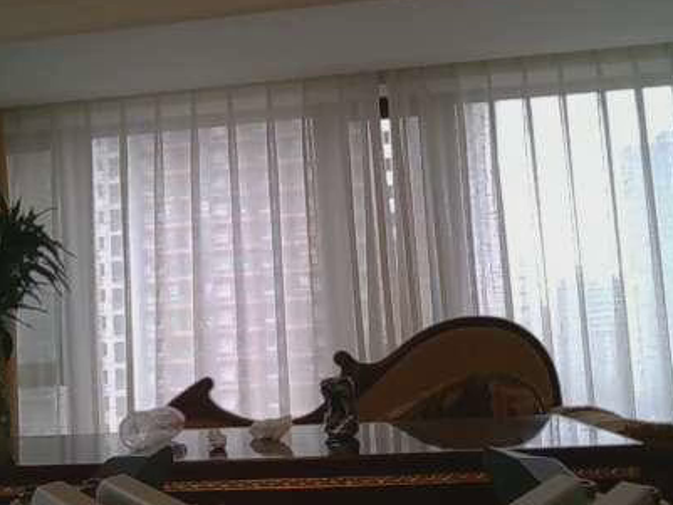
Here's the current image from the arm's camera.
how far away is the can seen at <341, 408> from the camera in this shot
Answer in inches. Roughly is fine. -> 42in.
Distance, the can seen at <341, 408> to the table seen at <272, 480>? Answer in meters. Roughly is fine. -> 0.22m.
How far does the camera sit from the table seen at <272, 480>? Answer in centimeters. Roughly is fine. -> 88cm.
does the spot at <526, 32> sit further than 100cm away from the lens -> Yes.
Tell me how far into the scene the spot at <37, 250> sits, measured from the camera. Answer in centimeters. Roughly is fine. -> 268cm.
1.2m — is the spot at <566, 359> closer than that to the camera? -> No.
